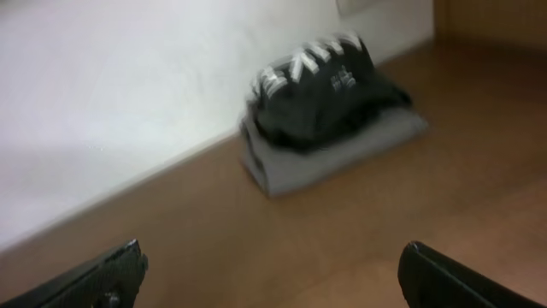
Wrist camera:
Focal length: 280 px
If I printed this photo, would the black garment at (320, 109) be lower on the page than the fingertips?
nope

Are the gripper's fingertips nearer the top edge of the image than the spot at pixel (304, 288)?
yep

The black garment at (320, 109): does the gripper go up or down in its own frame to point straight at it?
down

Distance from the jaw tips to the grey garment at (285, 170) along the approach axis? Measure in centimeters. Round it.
29 centimetres

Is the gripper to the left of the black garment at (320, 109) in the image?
yep

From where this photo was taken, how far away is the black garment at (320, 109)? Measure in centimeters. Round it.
42 centimetres

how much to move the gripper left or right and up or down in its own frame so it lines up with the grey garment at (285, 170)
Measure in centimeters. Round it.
right by 2 centimetres and down by 12 centimetres

